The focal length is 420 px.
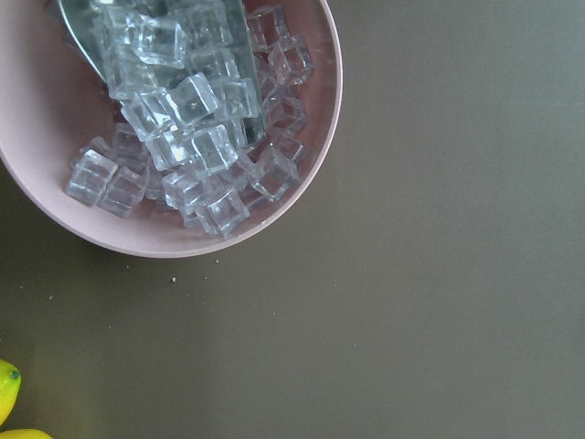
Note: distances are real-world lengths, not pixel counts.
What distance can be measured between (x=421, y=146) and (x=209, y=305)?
21.0 cm

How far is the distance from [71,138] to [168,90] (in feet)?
0.29

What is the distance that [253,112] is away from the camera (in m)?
0.24

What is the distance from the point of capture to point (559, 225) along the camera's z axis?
338 mm

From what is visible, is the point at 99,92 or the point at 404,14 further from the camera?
the point at 404,14

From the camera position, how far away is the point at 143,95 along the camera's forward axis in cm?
24.0

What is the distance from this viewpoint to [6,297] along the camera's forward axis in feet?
1.09

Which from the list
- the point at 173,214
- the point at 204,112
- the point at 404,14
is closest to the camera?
the point at 204,112

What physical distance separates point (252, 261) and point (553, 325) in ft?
0.82

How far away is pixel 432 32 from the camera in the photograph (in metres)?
0.33

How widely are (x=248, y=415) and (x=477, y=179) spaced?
264 millimetres

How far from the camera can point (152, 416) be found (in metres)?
0.34

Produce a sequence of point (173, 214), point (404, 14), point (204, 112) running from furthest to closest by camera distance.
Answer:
point (404, 14), point (173, 214), point (204, 112)

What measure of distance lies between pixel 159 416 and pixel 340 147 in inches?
10.25

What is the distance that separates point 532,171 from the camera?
33.5 centimetres

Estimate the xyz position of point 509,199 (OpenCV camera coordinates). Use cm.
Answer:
(17.2, -1.5, 33.6)

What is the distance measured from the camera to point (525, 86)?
0.33m

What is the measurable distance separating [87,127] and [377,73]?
21.7cm

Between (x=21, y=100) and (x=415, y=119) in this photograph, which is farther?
(x=415, y=119)

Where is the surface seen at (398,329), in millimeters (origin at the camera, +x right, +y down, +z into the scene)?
(85, 90, 341)

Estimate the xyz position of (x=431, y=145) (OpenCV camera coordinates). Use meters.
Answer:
(0.109, -0.057, 0.332)

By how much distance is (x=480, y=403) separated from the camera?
0.35 meters
